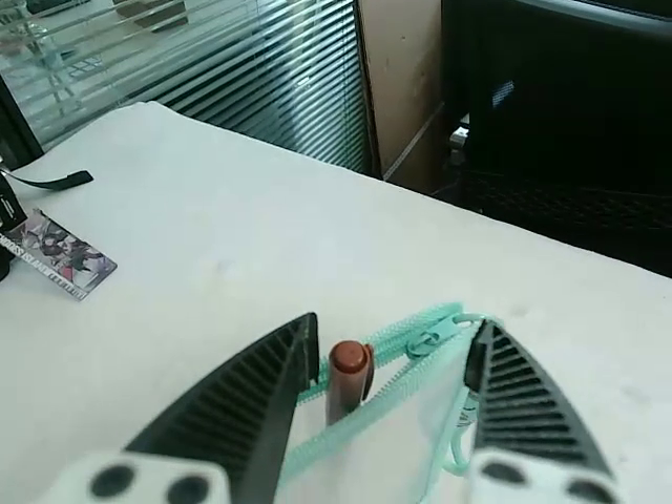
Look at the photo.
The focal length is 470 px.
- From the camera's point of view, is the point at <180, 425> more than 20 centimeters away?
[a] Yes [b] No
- [b]
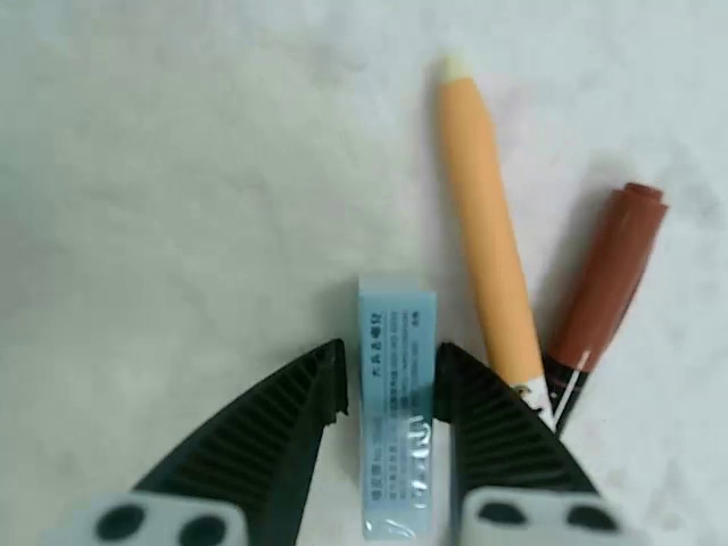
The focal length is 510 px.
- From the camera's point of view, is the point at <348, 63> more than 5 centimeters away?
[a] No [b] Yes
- [b]
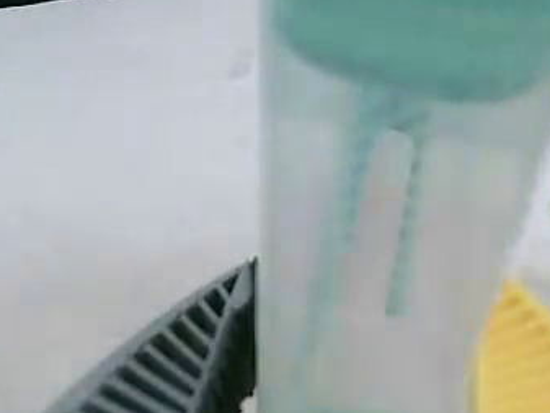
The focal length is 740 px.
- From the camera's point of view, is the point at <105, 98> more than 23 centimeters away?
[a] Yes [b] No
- [a]
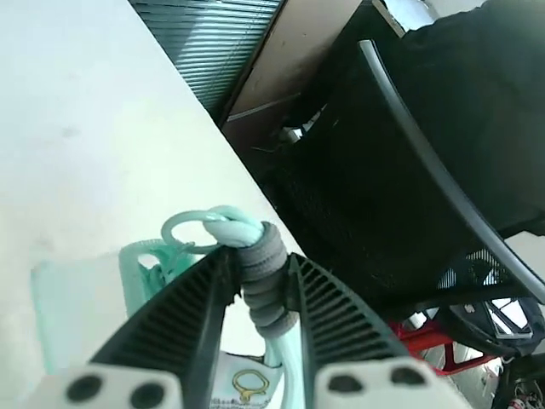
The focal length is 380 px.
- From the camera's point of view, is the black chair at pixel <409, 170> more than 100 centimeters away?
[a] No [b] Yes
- [a]
